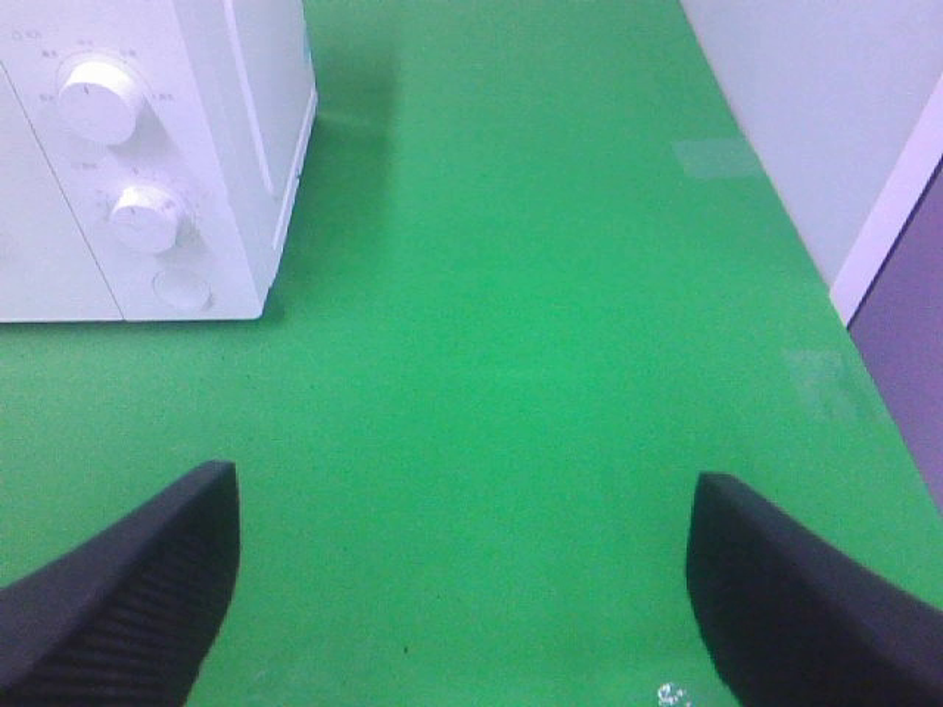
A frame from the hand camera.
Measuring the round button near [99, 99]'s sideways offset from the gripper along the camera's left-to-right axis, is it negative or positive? negative
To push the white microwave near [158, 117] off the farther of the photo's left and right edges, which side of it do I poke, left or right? left
